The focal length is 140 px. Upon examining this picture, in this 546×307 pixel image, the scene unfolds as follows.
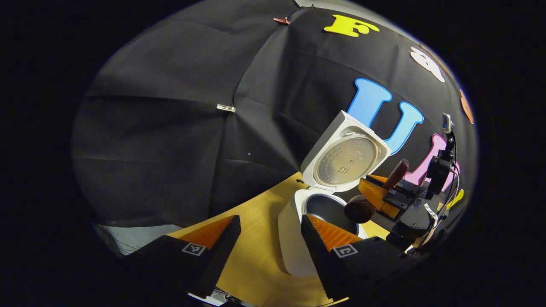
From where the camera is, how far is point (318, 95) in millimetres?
533

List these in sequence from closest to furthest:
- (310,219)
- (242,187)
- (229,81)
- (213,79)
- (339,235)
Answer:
1. (339,235)
2. (310,219)
3. (213,79)
4. (229,81)
5. (242,187)

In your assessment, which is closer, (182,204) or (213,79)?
(213,79)

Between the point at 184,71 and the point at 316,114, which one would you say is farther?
the point at 316,114

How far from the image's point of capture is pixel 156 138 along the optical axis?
39.8 cm

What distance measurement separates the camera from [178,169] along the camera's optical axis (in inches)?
20.68

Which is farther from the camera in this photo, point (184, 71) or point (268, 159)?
point (268, 159)

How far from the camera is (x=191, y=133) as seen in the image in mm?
503

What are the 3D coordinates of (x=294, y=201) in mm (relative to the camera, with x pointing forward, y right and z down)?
(325, 54, 124)

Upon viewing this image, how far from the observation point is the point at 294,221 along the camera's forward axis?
28.7cm

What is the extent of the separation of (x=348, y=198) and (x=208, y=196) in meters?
0.791

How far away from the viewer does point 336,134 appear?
0.271m

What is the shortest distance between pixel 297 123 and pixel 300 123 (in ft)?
0.046

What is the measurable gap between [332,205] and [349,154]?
202 millimetres

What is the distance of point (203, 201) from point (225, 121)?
526 mm

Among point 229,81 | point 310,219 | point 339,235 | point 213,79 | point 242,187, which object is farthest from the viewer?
point 242,187

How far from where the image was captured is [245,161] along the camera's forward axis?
77.5 centimetres

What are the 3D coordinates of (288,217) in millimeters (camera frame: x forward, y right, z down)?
(326, 39, 176)

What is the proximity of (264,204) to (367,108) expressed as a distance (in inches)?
23.13

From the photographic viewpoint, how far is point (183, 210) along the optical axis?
1.986ft

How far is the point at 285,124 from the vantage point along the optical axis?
2.250 feet

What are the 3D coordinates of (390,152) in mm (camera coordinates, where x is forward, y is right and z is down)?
(310, 363, -21)

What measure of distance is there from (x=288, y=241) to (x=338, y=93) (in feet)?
2.058
